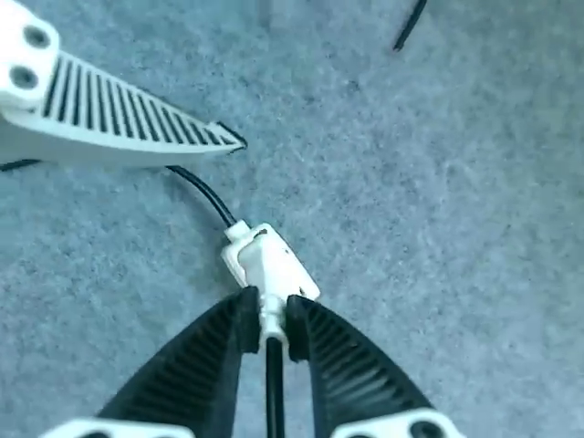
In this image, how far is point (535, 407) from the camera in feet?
0.85

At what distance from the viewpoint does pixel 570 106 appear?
0.25 metres

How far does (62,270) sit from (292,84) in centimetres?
15.3

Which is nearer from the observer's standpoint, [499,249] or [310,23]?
[310,23]

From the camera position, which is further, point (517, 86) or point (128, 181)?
point (517, 86)

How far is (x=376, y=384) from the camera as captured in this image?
0.09 m

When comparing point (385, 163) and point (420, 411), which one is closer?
point (420, 411)

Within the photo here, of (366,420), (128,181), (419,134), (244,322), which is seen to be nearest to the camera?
(366,420)

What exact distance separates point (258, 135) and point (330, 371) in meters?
0.15

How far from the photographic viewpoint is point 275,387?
0.358 ft

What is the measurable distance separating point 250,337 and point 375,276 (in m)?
0.13

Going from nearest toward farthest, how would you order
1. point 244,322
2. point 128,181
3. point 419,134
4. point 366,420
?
point 366,420 → point 244,322 → point 128,181 → point 419,134

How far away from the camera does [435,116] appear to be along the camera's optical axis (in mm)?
236

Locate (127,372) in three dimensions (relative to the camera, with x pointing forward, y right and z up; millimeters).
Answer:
(216, -92, -80)

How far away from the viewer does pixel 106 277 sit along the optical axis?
0.698ft

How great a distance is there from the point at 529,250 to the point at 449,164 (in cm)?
7.4

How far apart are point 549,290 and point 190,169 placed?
0.741 feet

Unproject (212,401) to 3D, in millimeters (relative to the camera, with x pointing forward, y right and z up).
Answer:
(83, -18, -37)

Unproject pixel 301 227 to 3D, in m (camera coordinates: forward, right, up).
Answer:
(0.227, -0.001, -0.005)

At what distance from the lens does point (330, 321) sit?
110 mm

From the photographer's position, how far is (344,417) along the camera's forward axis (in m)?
0.08

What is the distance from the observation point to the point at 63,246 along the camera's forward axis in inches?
8.22

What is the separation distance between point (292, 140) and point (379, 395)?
0.16m
